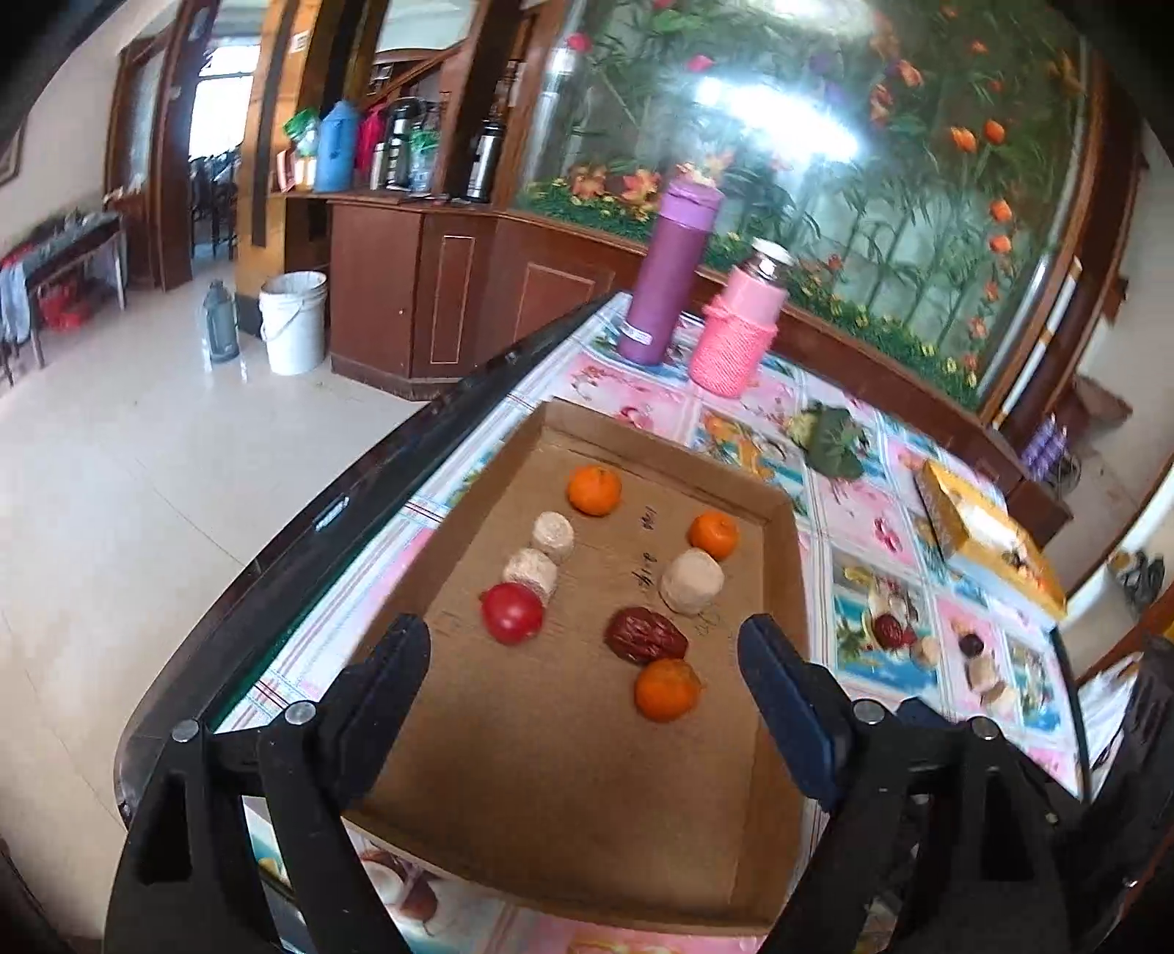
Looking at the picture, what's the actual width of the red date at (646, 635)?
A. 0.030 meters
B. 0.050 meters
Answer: A
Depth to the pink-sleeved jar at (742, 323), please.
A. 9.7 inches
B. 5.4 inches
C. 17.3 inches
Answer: C
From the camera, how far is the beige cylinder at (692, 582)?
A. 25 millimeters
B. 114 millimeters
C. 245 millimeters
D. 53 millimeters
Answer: C
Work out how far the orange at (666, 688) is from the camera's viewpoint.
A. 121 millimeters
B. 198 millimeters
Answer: B
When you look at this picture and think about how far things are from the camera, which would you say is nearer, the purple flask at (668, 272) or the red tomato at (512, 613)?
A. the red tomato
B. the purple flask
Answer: A
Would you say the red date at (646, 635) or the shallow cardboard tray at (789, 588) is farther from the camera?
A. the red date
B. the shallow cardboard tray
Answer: B
